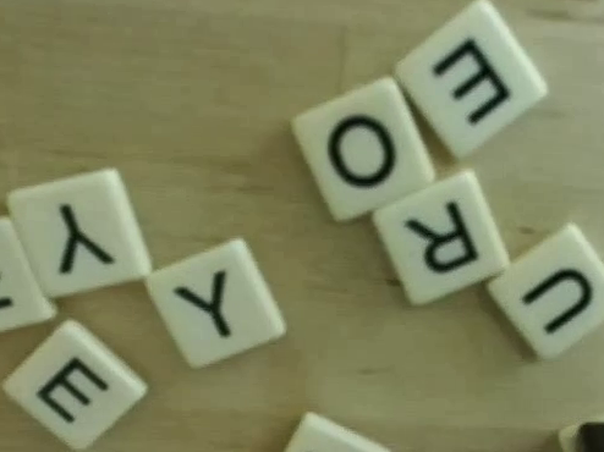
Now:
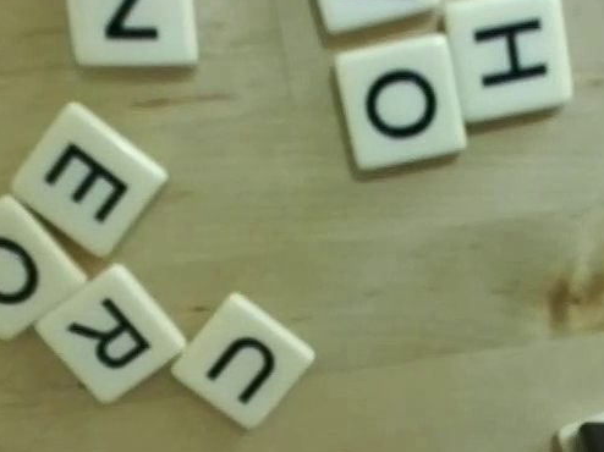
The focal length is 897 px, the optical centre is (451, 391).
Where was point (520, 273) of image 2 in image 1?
out of view
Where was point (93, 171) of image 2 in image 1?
[482, 72]
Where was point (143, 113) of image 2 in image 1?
[539, 22]
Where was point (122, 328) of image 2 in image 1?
[457, 233]
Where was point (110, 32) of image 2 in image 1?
out of view
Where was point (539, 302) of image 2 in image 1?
out of view
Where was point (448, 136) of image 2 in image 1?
out of view
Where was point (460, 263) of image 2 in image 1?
out of view
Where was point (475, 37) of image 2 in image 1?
out of view
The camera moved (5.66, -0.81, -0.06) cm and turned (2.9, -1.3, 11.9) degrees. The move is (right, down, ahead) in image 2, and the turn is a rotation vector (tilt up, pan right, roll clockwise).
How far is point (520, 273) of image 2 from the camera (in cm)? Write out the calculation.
Match in image 1: out of view, so can't triangulate
Depth ≈ 16.2 cm
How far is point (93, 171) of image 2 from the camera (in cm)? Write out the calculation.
Match in image 1: (482, 72)
Lens distortion: small
Corrected for the turn = (482, 72) rotated by (-2.9, 1.3, -11.9) degrees = (441, 120)
Parallax in x = 441 - 93 = 348 px
Pixels from centre = 441 - 451 = -10 px
Depth = (focal length · move right - pixels from centre · move ahead) / parallax = (897 · 5.66 - (-10) · (-0.06)) / 348 = (5077.02 - 0.6) / 348 = 5076.42 / 348 = 14.6 cm
